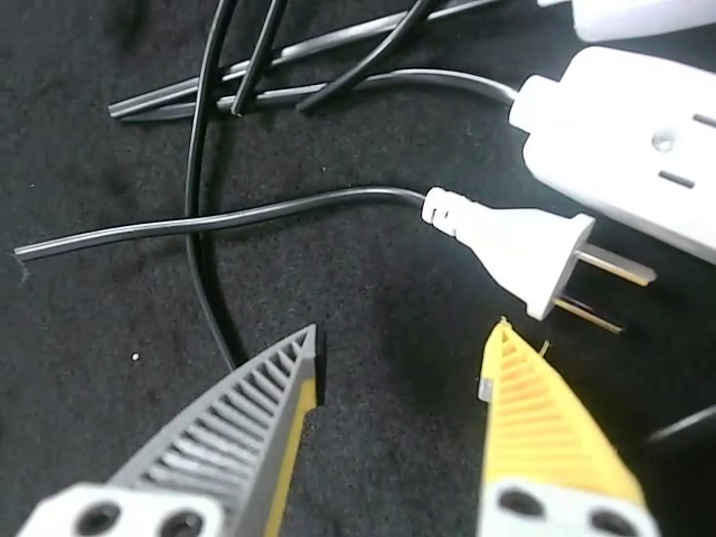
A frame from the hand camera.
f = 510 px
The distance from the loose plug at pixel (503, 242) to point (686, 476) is 6.6 cm.
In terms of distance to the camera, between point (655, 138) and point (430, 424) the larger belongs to point (430, 424).
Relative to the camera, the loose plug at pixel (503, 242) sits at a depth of 11.6 cm.
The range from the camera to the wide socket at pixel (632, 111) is 10.2 cm.
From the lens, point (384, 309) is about 13.9 cm away.
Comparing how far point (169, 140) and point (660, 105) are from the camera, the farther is point (169, 140).
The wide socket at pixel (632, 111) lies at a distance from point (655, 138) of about 0.7 cm.
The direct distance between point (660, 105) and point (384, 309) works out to 7.8 cm.
